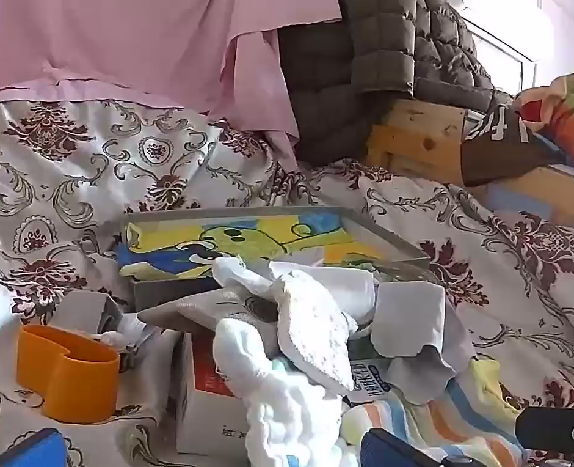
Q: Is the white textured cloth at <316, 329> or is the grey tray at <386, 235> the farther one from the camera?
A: the grey tray
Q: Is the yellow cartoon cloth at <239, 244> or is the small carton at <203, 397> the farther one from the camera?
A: the yellow cartoon cloth
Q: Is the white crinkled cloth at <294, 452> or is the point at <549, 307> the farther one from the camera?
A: the point at <549, 307>
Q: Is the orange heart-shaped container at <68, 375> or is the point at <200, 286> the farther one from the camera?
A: the point at <200, 286>
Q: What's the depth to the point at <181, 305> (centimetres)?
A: 25.9 centimetres
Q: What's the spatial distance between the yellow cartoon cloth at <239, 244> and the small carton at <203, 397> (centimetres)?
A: 39.9 centimetres
